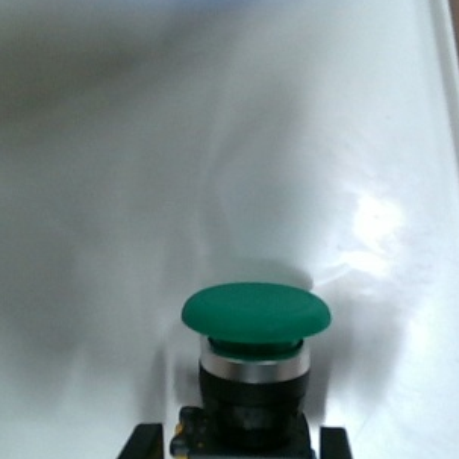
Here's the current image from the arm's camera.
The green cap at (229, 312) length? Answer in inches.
1.5 in
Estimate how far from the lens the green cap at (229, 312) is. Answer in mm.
147 mm
